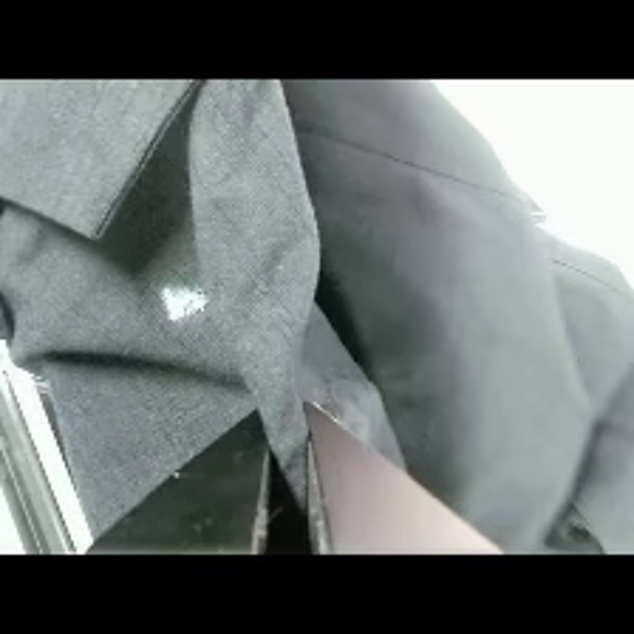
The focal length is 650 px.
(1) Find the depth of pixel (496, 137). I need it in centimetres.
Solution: Pixel (496, 137) sits about 44.2 centimetres away.
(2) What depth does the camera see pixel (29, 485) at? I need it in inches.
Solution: 17.2 inches or so.
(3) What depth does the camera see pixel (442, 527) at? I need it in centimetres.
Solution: 10.4 centimetres or so.
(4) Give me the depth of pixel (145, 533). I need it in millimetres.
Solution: 100 millimetres from the camera.
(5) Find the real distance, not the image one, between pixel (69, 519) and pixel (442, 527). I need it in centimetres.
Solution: The distance is about 37.6 centimetres.
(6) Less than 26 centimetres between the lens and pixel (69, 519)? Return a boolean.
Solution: False
